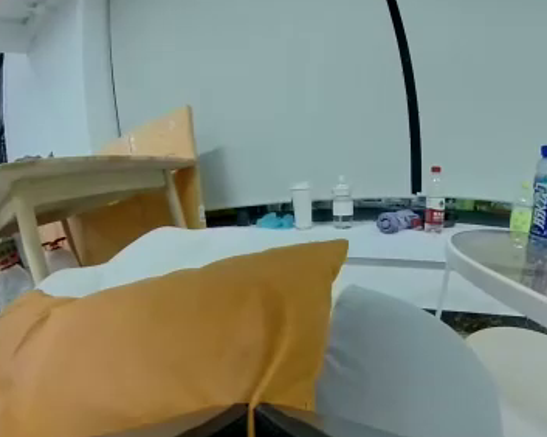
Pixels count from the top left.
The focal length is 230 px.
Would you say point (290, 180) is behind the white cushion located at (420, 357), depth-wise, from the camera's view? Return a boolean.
true
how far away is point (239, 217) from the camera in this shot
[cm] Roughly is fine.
129 cm
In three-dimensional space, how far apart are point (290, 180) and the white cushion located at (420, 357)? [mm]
1018 mm
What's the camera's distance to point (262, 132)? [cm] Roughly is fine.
116 cm
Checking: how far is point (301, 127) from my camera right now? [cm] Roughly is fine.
109 cm
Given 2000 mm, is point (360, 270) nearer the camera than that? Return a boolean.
true
